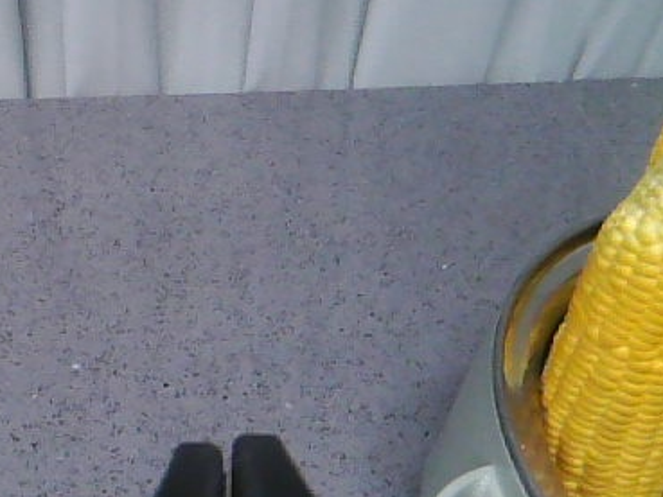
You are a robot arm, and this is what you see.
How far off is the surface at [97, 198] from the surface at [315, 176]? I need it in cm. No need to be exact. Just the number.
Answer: 15
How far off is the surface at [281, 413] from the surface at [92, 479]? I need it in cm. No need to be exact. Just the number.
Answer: 10
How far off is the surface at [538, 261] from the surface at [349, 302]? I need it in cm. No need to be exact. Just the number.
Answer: 17
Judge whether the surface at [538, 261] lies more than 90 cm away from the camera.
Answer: No.
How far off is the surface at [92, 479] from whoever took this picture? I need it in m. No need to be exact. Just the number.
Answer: 0.41
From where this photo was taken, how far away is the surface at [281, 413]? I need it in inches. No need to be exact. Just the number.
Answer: 18
